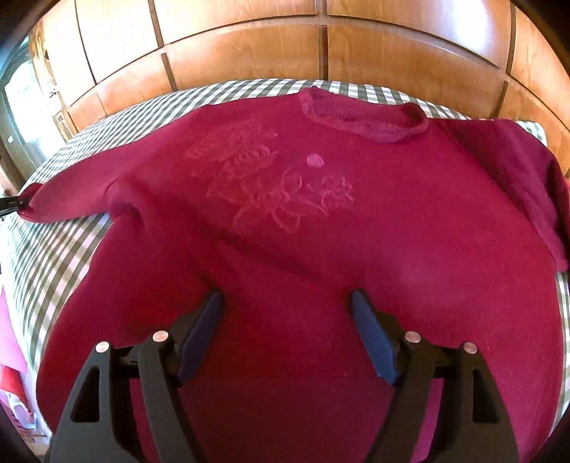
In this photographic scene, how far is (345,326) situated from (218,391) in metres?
0.067

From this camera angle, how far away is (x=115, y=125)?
1.309 ft

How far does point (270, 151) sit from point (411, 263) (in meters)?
0.126

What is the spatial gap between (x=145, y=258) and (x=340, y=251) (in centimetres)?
11.5

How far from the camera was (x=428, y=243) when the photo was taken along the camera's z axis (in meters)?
0.112

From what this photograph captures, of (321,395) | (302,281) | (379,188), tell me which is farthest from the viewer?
(379,188)

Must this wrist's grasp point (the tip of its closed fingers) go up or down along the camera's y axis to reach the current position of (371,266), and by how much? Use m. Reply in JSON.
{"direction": "up", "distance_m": 0.023}

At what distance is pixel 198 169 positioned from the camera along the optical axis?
6.03 inches

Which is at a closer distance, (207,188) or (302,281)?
(302,281)

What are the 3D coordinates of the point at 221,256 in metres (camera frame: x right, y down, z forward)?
(-0.034, 0.009, 0.117)

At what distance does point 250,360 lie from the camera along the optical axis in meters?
0.086

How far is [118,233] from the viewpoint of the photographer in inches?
4.79

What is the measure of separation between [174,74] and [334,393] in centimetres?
73.1

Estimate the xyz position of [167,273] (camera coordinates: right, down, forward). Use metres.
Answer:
(-0.065, 0.019, 0.110)

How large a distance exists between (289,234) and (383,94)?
33.1cm

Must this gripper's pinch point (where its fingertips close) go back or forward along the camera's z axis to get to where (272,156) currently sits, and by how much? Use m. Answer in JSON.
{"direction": "forward", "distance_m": 0.026}

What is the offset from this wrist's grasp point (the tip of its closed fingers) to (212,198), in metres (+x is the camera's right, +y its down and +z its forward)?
(-0.049, -0.065, 0.010)

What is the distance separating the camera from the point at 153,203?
137 millimetres

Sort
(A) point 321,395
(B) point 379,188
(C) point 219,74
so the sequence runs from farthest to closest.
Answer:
(C) point 219,74
(B) point 379,188
(A) point 321,395

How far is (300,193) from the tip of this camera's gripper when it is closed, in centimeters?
6.7

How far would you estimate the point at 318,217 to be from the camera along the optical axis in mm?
128

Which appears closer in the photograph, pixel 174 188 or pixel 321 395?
pixel 321 395

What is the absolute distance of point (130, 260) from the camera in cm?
11.2

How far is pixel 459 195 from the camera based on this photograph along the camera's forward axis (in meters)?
0.130

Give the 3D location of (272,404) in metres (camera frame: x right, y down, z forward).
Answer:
(-0.005, 0.071, 0.076)

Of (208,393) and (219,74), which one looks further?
(219,74)

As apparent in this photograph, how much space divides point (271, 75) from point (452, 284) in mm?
526
